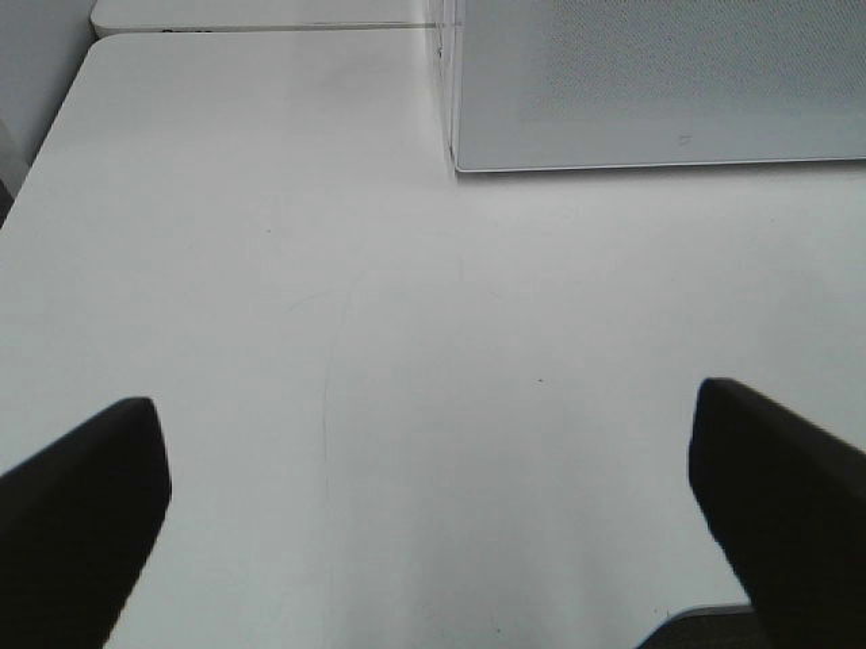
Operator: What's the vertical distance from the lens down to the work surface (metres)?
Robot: 0.357
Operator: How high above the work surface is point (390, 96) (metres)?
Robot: 0.000
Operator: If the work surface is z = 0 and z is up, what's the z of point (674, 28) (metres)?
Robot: 0.124
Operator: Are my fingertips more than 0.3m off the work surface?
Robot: Nope.
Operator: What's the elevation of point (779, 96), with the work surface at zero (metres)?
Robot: 0.069
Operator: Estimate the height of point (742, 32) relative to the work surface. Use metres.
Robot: 0.120
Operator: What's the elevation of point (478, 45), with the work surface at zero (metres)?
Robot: 0.118
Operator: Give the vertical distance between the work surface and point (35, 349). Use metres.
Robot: 0.000
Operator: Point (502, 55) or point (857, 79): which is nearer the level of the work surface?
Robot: point (857, 79)
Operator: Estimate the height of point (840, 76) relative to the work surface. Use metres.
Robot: 0.084
